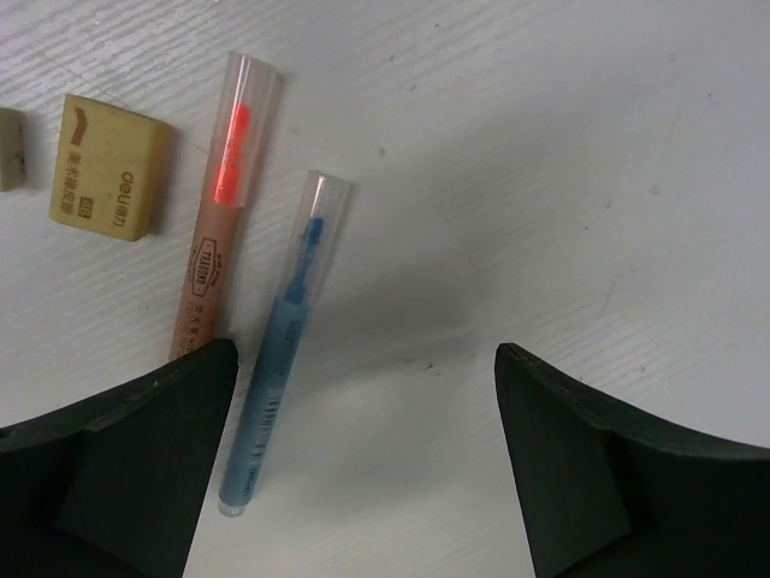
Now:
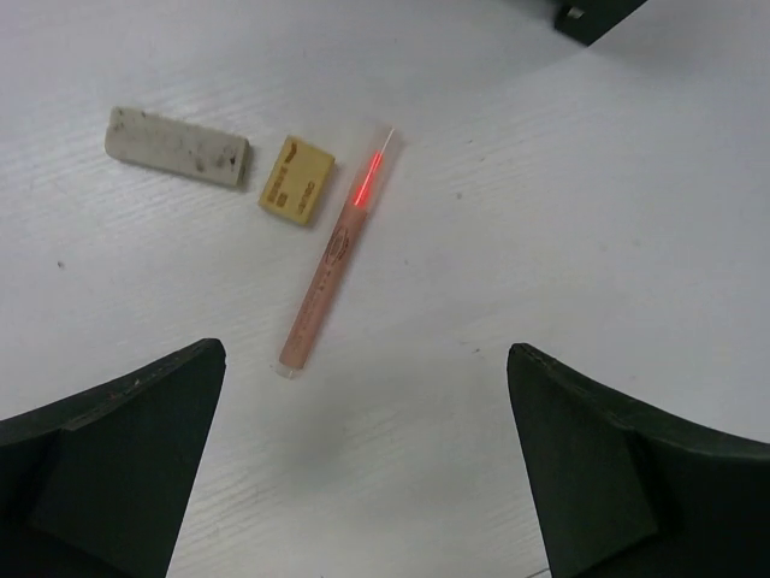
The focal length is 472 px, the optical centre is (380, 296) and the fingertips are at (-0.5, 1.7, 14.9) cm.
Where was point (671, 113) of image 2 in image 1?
out of view
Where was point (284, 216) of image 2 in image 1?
[97, 231]
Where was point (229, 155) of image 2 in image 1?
out of view
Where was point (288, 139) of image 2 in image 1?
[67, 101]
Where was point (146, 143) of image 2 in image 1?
out of view
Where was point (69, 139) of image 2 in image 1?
out of view
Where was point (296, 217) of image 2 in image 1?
[116, 232]
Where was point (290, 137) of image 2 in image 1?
[71, 99]
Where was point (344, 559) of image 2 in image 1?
out of view
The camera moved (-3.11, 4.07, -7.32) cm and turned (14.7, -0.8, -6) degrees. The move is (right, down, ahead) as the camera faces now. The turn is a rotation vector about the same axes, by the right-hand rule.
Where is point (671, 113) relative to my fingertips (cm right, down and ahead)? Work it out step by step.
Match in image 1: out of view, so can't triangulate
Depth by eye ≈ 22.6 cm
Right of the camera ≈ 14.2 cm
Down from the camera ≈ -8.9 cm
From the fingertips = (right, down, depth) - fingertips = (14.2, -8.9, 22.6) - (-0.5, 1.7, 14.9) = (14.7, -10.6, 7.7) cm
If I closed now, would that point be between the fingertips? no
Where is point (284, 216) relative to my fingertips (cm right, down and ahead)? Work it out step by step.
Match in image 1: (97, 231)
Lens distortion: small
Without the rotation = (97, 231) rotated by (-14.7, 0.8, 6) degrees = (111, 324)
Disparity in x = 111 - 284 = -173 px
Pixels from centre = 111 - 380 = -269 px
Depth = (focal length × move right - pixels from centre × move ahead) / disparity = (472 × (-3.11) - (-269) × (-7.32)) / (-173) = (-1467.92 - 1969.08) / (-173) = -3437 / (-173) = 19.9 cm
Right of the camera = (x - centre x) × depth / focal length = (284 - 380) × 19.9 / 472 = -4.0 cm
Down from the camera = (y - centre y) × depth / focal length = (216 - 296) × 19.9 / 472 = -3.4 cm
From the fingertips = (right, down, depth) - fingertips = (-4.0, -3.4, 19.9) - (-0.5, 1.7, 14.9) = (-3.5, -5.1, 5.0) cm
If I closed now, would that point be between the fingertips? no
